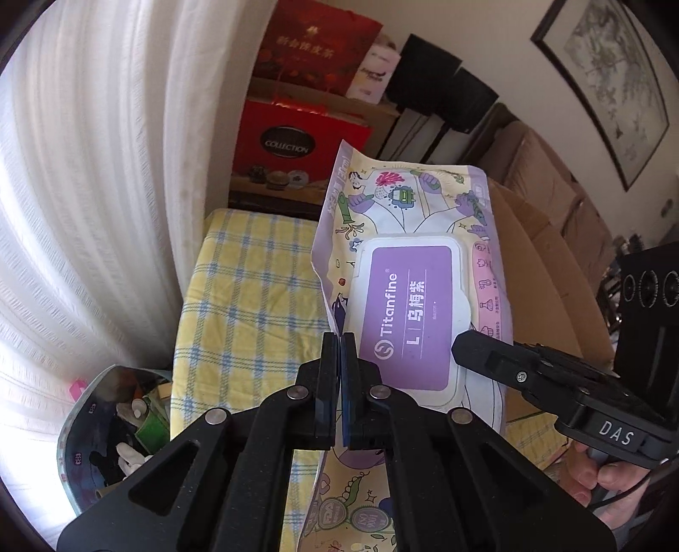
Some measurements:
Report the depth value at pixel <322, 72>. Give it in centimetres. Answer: 44.0 centimetres
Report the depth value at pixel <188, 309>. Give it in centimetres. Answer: 22.4 centimetres
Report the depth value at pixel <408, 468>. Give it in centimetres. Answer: 4.7 centimetres
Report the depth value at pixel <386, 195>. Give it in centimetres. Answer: 18.9 centimetres
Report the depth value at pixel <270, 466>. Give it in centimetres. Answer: 4.6 centimetres
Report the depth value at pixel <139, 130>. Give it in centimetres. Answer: 17.9 centimetres
